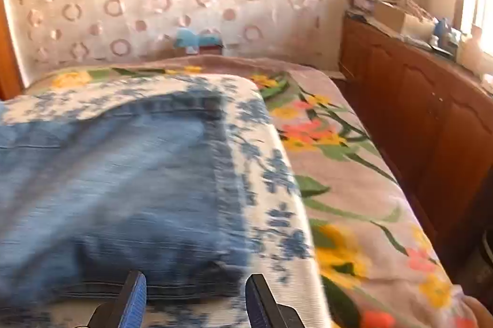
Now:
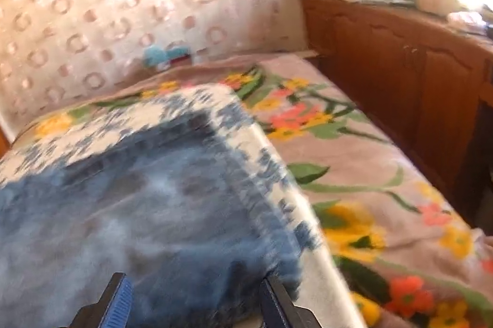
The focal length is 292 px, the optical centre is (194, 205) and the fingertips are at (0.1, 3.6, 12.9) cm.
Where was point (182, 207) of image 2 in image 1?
[161, 180]
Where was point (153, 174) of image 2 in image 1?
[148, 145]
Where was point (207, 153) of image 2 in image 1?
[206, 138]
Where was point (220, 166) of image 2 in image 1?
[211, 152]
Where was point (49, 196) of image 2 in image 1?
[50, 147]
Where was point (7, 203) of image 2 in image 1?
[7, 143]
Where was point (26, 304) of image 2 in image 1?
out of view
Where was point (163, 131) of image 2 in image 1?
[173, 99]
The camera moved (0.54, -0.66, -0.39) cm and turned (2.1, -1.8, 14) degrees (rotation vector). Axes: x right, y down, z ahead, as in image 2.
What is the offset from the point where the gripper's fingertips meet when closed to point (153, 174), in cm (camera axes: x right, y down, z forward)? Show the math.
In image 1: (148, 145)
Lens distortion: small
Without the rotation = (148, 145) rotated by (-2.1, 1.8, -14) degrees = (146, 168)
Shift in x = 146 - 153 = -7 px, too small to triangulate
Estimated depth ≈ 25.0 cm
Right of the camera = (x - centre x) × depth / focal length = (153 - 194) × 25.0 / 292 = -3.5 cm
Down from the camera = (y - centre y) × depth / focal length = (174 - 205) × 25.0 / 292 = -2.7 cm
Offset = (right, down, depth) - fingertips = (-3.5, -2.7, 25.0) - (0.1, 3.6, 12.9) = (-3.6, -6.3, 12.1) cm
Is that point where the fingertips would close? no
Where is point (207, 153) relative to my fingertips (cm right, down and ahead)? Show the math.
In image 1: (206, 138)
Lens distortion: small
Without the rotation = (206, 138) rotated by (-2.1, 1.8, -14) degrees = (200, 147)
Shift in x = 200 - 207 = -7 px, too small to triangulate
Estimated depth ≈ 25.8 cm
Right of the camera = (x - centre x) × depth / focal length = (207 - 194) × 25.8 / 292 = 1.1 cm
Down from the camera = (y - centre y) × depth / focal length = (153 - 205) × 25.8 / 292 = -4.6 cm
Offset = (right, down, depth) - fingertips = (1.1, -4.6, 25.8) - (0.1, 3.6, 12.9) = (1.0, -8.2, 12.9) cm
Is that point where the fingertips would close? no
